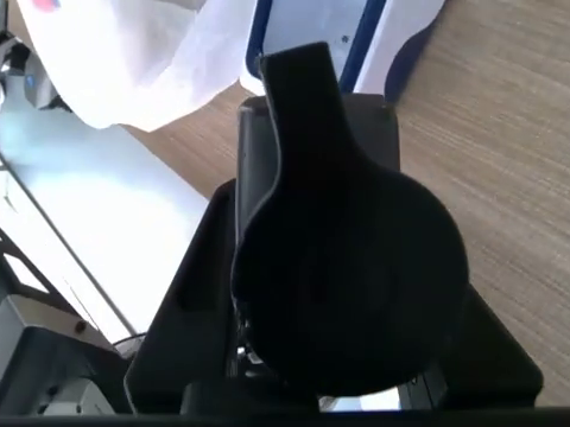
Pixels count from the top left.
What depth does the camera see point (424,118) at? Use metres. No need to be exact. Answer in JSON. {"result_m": 0.24}
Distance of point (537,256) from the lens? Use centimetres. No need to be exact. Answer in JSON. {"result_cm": 21}
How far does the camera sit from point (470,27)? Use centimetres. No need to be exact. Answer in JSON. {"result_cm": 22}
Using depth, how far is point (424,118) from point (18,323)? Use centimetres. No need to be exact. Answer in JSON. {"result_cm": 41}
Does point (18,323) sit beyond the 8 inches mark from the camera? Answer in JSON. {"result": true}
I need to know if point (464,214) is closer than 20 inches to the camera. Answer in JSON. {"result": true}
